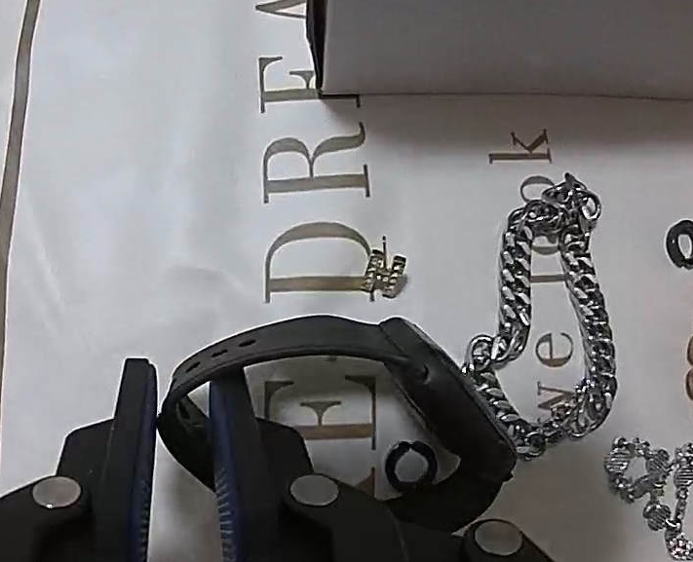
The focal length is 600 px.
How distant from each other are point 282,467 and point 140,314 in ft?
0.23

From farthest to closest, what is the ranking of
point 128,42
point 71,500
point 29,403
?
point 128,42
point 29,403
point 71,500

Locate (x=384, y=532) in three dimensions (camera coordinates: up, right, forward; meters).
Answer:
(-0.034, 0.007, 0.077)

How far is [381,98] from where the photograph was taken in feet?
0.53

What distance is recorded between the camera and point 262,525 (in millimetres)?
79

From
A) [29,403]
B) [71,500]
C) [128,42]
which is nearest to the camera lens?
[71,500]

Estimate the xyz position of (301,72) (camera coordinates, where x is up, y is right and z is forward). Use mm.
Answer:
(58, -11, 161)

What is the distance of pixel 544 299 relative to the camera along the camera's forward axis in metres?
0.15

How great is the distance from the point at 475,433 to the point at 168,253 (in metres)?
0.09

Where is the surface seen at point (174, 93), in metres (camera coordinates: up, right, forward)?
(0.052, -0.047, 0.156)

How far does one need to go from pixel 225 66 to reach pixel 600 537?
170 mm

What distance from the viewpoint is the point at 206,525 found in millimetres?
137

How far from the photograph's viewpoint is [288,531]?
0.260ft

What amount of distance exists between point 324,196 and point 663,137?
0.11 metres

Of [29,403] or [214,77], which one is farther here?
[214,77]

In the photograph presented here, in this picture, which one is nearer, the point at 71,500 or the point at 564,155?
the point at 71,500

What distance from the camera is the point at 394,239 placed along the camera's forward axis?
0.506 ft

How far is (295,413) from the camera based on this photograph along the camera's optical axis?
14.3 cm

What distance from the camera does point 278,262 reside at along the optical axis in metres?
0.15

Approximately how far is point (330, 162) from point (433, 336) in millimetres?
52

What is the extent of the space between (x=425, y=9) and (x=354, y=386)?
89 mm

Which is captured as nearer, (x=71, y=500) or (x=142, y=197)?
(x=71, y=500)

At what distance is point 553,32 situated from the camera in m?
0.13
